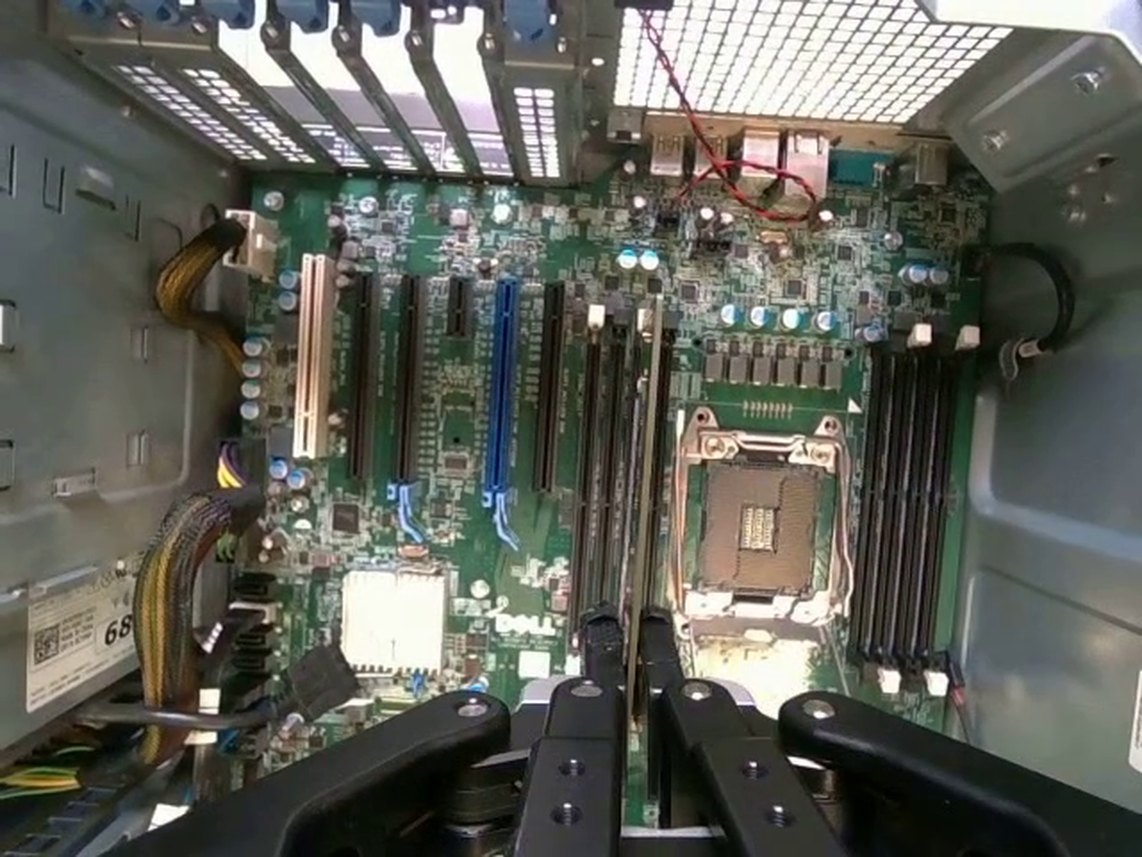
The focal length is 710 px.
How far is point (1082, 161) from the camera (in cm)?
21.9
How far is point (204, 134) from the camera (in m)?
0.26
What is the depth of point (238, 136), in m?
0.27
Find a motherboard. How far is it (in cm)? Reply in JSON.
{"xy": [532, 406], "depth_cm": 30.7}
